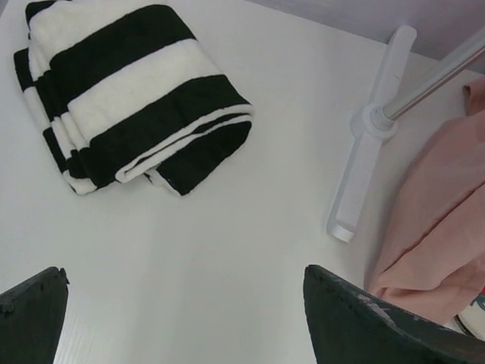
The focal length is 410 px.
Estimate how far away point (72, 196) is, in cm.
47.3
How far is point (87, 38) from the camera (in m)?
0.472
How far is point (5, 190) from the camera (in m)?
0.462
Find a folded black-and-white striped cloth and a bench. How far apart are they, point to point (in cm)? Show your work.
Folded black-and-white striped cloth: pixel (133, 89), depth ≈ 46.8 cm
Bench: pixel (188, 241), depth ≈ 47.9 cm
Offset across the image ≈ 18.6 cm
Depth offset = 47.9 − 46.8 = 1.1 cm
Straight-line distance = √(offset across the image² + depth offset²) = √(18.6² + 1.1²) = 18.6 cm
